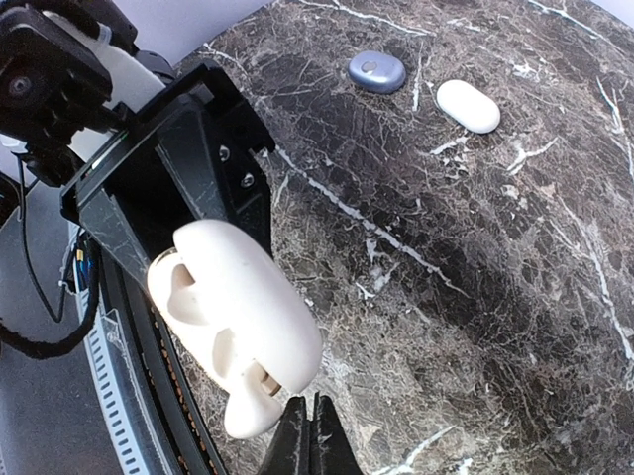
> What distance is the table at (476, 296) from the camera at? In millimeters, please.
About 231 mm.
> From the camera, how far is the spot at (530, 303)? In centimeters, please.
About 21.4 cm.
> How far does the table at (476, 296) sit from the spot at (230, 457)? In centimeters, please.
About 23.9 cm.
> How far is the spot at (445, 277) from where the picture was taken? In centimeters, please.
About 24.4 cm.
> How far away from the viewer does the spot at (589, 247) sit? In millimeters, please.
About 209 mm.
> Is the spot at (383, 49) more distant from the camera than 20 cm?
Yep.
